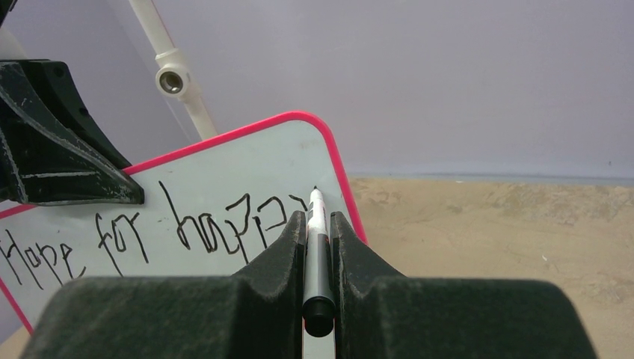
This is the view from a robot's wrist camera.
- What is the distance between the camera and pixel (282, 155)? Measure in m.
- Around 0.220 metres
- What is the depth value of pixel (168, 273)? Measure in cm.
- Around 26.7 centimetres
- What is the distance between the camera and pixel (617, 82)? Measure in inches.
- Around 15.7 inches
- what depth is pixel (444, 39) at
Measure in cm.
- Around 46.7 centimetres
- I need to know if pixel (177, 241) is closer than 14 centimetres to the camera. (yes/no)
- No
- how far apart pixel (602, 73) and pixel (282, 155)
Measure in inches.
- Around 17.1 inches
